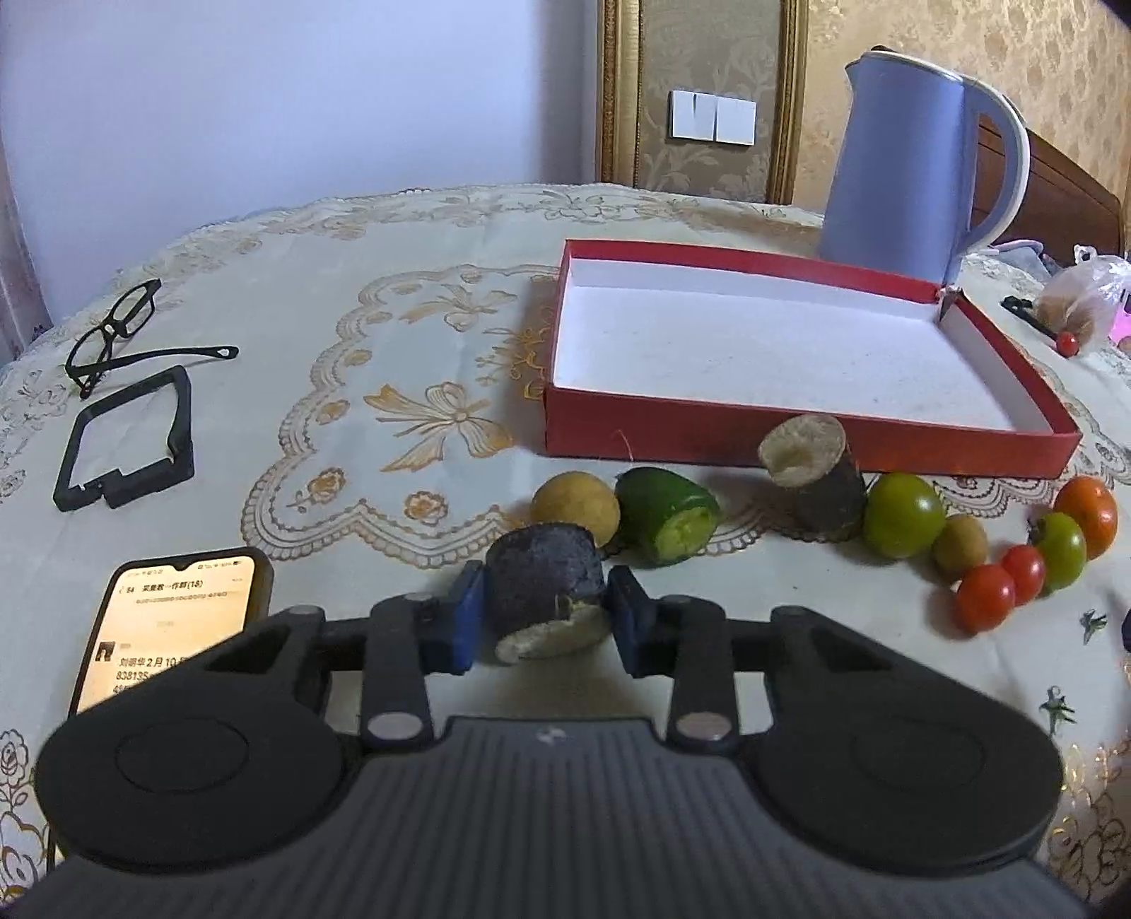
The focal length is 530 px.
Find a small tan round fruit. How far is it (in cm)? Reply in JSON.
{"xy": [575, 504], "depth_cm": 17.2}
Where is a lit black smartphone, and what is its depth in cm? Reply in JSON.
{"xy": [170, 623], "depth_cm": 14.0}
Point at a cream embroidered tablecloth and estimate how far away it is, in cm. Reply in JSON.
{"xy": [354, 425], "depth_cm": 23.8}
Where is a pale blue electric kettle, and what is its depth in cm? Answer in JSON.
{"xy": [912, 163], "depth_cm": 33.2}
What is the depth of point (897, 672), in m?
0.063
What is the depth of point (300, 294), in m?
0.367
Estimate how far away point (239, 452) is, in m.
0.225
